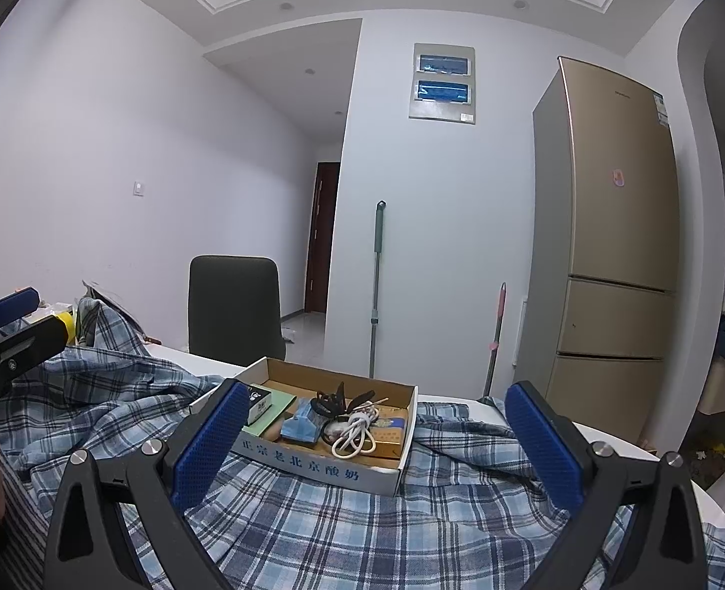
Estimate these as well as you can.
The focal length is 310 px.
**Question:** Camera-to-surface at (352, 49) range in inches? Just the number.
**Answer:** 67.2

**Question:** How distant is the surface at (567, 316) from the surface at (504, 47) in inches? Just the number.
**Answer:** 58.3

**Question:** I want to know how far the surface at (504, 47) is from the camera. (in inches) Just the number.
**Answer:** 45.0

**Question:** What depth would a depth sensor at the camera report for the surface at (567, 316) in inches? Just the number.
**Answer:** 32.2

